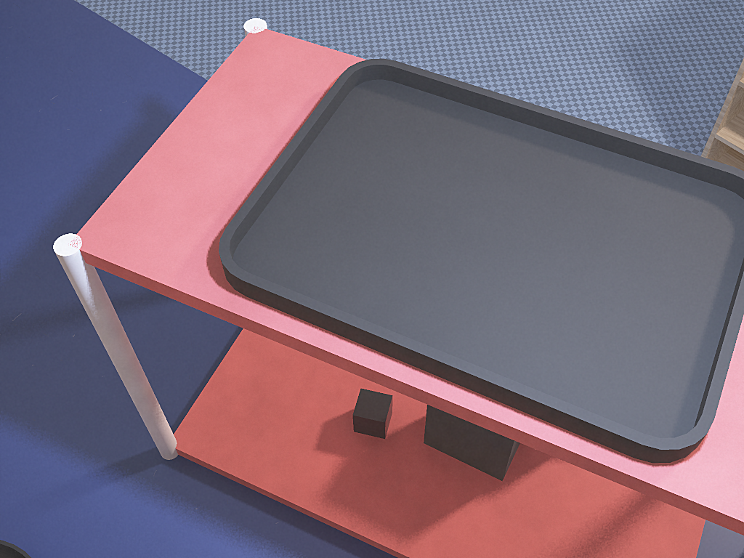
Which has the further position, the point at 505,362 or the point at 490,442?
the point at 490,442

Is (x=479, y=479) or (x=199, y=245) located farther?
(x=479, y=479)

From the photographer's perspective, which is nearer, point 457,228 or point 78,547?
point 457,228

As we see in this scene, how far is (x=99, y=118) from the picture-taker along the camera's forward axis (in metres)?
1.021

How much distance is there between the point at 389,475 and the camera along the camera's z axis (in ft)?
2.426

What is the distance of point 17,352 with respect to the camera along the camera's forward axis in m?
0.833

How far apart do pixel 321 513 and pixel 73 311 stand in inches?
13.32

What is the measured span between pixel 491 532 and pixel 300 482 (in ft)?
0.553

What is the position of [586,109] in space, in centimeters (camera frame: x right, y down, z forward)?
(57.9, -45.7, 228.4)

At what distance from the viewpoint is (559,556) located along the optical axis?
69.7 centimetres

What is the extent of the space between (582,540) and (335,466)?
0.217 metres

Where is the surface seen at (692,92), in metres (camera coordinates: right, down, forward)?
(0.877, -0.510, 2.317)

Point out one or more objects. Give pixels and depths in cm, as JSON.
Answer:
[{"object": "block", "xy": [373, 413], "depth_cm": 73.7}]

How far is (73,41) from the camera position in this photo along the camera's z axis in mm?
1104

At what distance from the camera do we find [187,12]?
2.543m

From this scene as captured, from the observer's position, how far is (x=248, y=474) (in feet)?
2.433

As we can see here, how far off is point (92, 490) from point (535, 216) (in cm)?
47.2

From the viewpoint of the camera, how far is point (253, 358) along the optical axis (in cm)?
80.9
